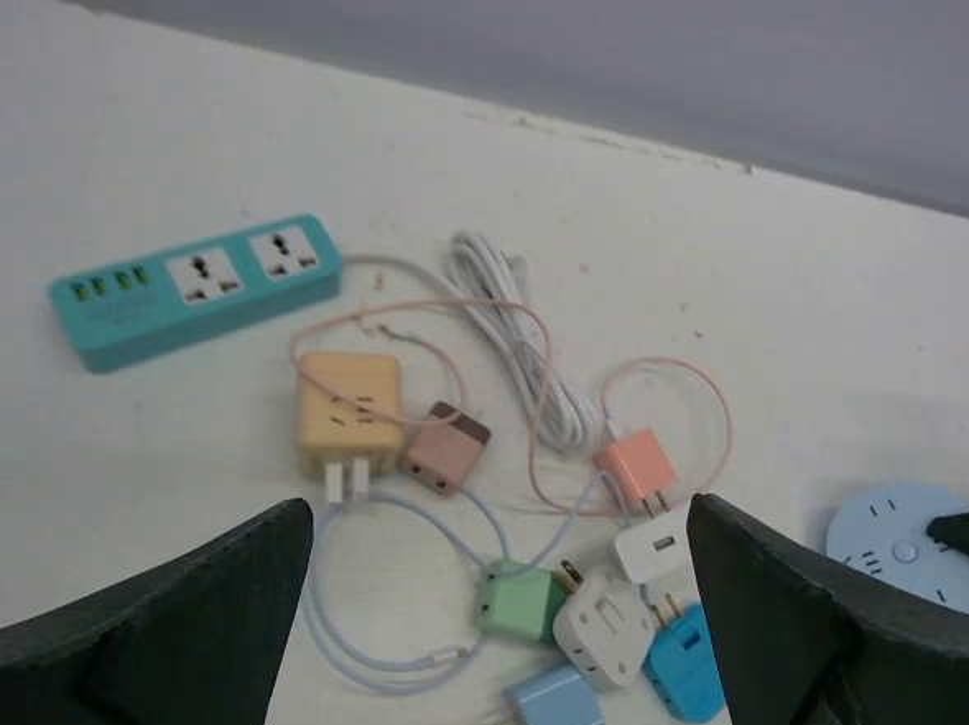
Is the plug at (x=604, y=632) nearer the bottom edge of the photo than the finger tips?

Yes.

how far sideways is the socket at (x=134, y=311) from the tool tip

Left: 21.8 cm.

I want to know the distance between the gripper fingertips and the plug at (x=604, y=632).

~24.4 cm.

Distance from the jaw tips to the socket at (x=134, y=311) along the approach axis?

~19.7 cm.

